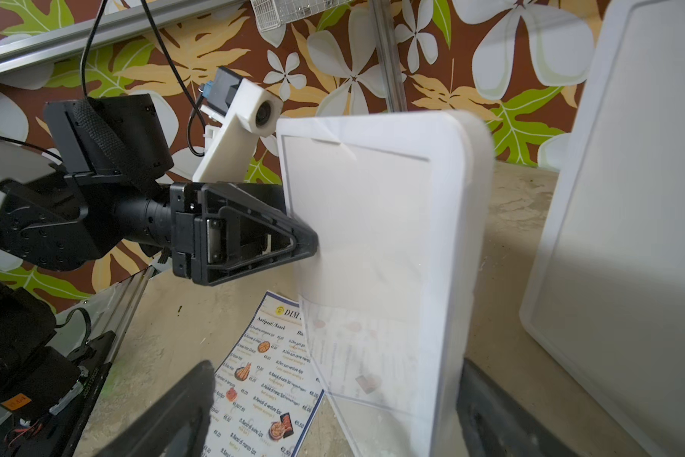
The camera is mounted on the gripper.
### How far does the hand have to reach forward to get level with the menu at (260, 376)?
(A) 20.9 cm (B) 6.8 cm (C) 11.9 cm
C

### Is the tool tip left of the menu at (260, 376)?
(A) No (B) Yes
A

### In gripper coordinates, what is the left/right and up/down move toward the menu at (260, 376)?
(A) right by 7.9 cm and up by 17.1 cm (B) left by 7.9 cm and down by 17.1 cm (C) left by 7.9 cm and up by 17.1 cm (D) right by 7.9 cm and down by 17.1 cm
B

